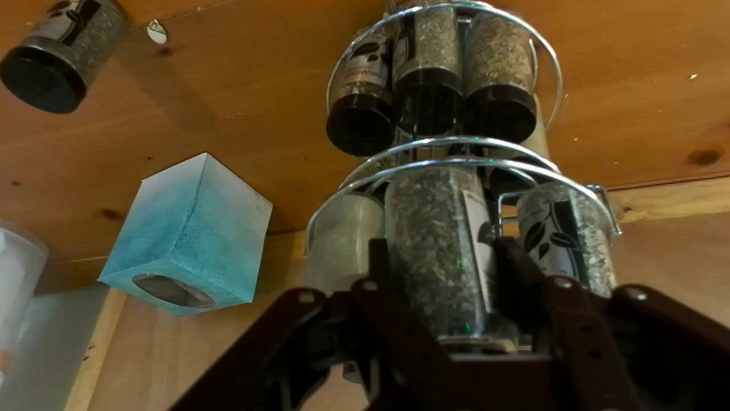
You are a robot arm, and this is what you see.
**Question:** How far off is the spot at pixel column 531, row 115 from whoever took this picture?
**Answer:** Approximately 24.6cm.

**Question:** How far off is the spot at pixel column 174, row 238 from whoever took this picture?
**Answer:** Approximately 39.9cm.

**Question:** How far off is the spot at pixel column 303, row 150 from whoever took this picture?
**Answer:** Approximately 44.0cm.

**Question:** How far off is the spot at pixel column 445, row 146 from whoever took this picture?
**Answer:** Approximately 23.0cm.

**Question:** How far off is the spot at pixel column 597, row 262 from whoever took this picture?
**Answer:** Approximately 19.6cm.

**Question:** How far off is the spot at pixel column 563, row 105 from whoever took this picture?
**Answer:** Approximately 36.9cm.

